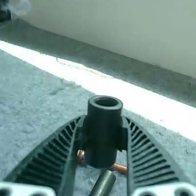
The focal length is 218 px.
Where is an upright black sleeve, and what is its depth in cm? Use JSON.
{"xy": [104, 125], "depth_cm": 10.8}
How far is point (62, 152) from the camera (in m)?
0.09
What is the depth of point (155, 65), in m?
0.51
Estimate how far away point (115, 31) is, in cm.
54.0
